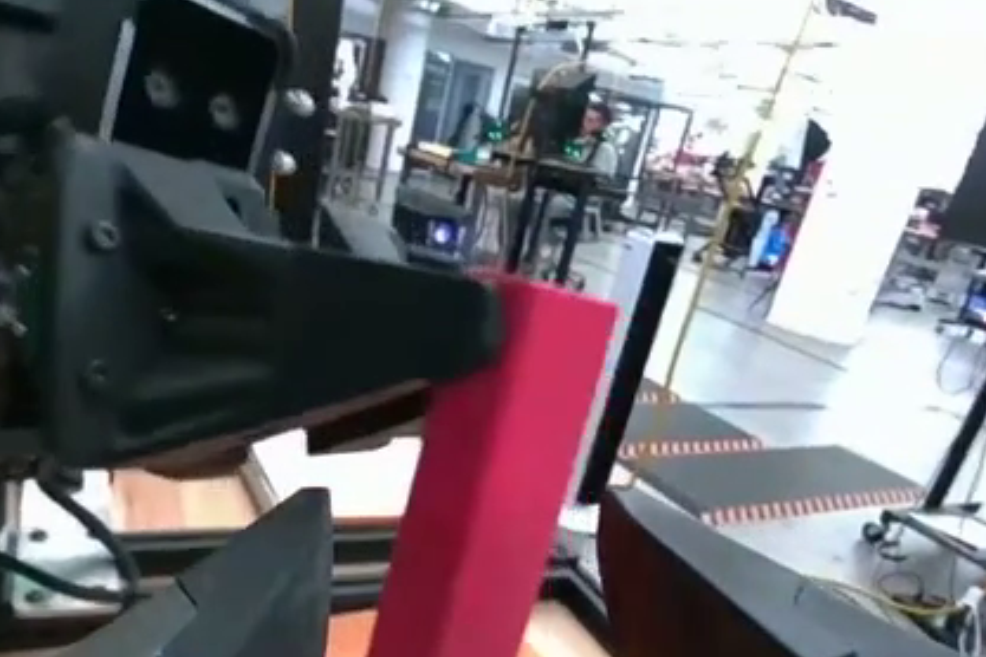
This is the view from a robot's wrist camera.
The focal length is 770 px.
Q1. Verify: TCP axis passes within 2.4 centimetres of the red block seen at x=507, y=419. Yes or no?
A1. Yes.

Q2. What's the depth of the red block seen at x=507, y=419 in this frame (centimeters)?
A2. 11.9 centimetres.

